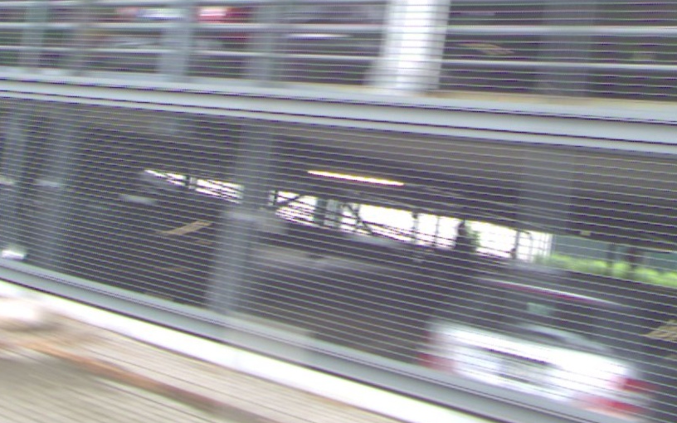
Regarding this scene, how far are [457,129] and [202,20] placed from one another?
2.73 meters

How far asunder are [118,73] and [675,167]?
624 centimetres

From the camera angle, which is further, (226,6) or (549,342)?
(226,6)

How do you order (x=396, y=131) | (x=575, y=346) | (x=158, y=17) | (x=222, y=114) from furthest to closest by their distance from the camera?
(x=158, y=17), (x=222, y=114), (x=396, y=131), (x=575, y=346)

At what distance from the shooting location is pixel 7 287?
27.2 feet

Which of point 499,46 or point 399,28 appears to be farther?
point 399,28

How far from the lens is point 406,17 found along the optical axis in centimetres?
581

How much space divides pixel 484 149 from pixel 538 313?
1402mm

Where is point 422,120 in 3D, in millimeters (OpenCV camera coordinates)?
(602, -619, 5756)

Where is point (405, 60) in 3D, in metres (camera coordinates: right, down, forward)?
(0.50, -1.06, 5.95)

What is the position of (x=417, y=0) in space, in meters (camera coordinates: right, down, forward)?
(0.58, -1.49, 5.95)

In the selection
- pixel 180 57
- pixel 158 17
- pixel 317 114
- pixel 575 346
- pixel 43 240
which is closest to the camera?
pixel 575 346

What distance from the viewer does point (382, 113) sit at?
5.96m

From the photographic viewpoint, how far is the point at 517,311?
213 inches

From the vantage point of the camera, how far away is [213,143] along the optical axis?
6823 mm

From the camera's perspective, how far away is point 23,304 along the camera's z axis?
23.0ft

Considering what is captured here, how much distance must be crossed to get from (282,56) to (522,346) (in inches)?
116

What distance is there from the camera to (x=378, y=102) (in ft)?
19.6

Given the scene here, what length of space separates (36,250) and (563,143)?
5290mm

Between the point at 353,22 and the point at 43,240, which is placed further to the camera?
the point at 43,240

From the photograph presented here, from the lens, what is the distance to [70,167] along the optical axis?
8091 mm

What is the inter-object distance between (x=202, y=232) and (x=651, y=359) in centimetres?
366

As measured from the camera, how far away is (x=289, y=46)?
658 cm
